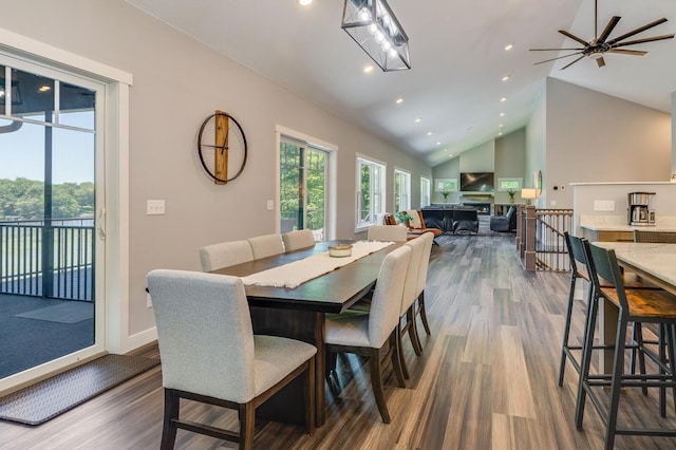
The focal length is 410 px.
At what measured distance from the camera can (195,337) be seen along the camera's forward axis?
5.04ft

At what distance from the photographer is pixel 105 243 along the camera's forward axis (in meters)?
2.95

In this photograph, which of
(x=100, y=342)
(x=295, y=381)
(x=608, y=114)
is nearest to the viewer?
(x=295, y=381)

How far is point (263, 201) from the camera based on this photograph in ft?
15.4

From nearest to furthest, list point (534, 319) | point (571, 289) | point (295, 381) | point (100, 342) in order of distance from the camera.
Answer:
point (295, 381) < point (571, 289) < point (100, 342) < point (534, 319)

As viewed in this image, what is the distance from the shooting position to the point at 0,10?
7.29 ft

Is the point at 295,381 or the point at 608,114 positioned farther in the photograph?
the point at 608,114

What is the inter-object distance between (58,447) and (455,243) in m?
9.92

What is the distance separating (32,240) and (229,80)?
2.28 metres

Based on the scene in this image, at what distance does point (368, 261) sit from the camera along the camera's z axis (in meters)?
2.78

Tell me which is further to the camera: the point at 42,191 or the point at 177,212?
the point at 177,212

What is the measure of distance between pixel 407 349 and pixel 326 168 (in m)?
4.17

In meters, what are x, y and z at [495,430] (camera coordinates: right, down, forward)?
(0.79, 1.02, 2.02)

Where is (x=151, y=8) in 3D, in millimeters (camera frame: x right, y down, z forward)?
(-1397, -1619, 3041)

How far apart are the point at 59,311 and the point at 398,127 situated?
7.42 metres

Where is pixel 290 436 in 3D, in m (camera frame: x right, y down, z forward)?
(-0.23, 1.02, 1.95)

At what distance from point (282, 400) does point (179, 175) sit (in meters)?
2.17

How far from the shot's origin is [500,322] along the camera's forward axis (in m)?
3.83

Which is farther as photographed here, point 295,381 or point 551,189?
point 551,189

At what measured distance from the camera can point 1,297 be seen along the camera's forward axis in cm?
238

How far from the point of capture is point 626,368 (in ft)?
9.14

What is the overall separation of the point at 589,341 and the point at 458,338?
145cm

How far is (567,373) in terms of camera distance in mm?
2693
